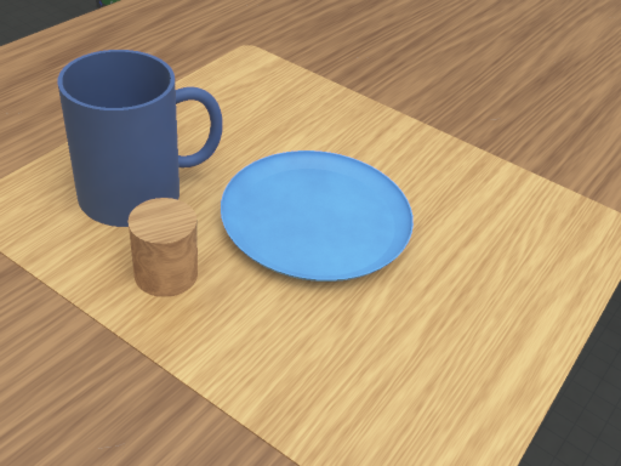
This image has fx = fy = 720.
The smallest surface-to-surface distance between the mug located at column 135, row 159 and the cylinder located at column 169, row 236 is 3.3 cm.
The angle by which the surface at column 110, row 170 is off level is 90 deg.
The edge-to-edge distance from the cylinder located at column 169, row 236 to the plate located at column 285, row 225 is 3.0 cm.
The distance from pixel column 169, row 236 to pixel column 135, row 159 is 7.3 cm.
